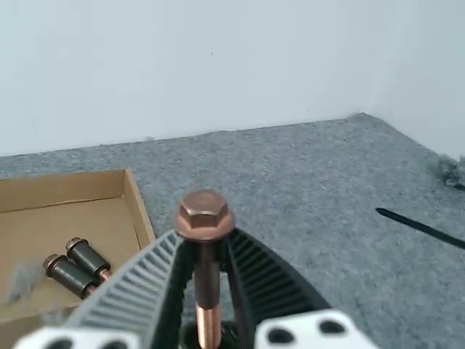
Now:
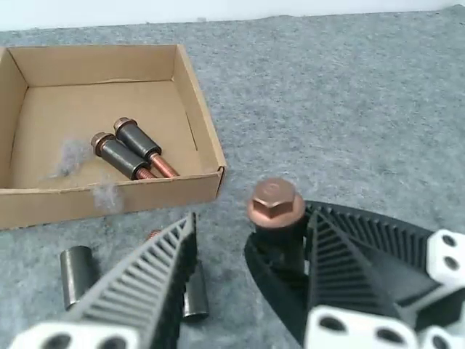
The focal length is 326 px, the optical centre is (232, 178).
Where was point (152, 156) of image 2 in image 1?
[102, 273]
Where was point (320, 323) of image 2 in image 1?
on the gripper
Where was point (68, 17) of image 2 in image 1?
[27, 145]
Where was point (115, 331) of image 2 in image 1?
on the gripper
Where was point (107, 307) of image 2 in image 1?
on the gripper
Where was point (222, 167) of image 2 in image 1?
hidden
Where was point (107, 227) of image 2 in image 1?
hidden
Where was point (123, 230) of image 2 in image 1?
out of view
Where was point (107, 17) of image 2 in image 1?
[64, 143]
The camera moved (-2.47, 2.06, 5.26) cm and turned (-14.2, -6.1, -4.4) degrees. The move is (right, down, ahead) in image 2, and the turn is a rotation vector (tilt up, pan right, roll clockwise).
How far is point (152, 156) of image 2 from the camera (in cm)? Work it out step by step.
Same point in image 1: (102, 273)
Lens distortion: small
With the camera's turn undone = (102, 273) rotated by (14.2, 6.1, 4.4) degrees = (141, 180)
Disparity in y = 180 − 156 = 24 px
Pixels from centre = 180 − 178 = 2 px
Depth = (focal length × move down − pixels from centre × move ahead) / disparity = (326 × 2.06 − 2 × 5.26) / 24 = (671.56 − 10.52) / 24 = 661.04 / 24 = 27.5 cm
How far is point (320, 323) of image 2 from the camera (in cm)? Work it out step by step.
Same point in image 1: it moves with the camera, so can't triangulate
Depth by eye ≈ 7.2 cm
